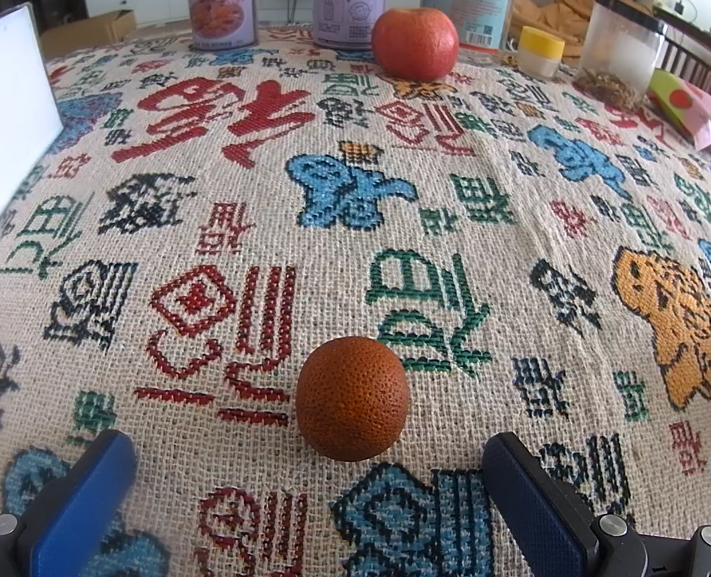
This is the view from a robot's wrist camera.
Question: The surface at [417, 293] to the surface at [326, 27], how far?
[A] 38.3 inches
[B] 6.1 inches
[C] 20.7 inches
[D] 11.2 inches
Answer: D

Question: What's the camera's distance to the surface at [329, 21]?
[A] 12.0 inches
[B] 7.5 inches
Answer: A

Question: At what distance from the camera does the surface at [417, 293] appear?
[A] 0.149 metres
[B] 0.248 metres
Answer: A

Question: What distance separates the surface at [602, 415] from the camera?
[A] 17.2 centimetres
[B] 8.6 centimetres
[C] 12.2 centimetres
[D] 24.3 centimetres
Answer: C

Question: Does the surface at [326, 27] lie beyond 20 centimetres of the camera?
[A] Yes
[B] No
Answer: A

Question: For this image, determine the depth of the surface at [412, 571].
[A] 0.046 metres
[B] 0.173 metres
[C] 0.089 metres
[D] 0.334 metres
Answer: C

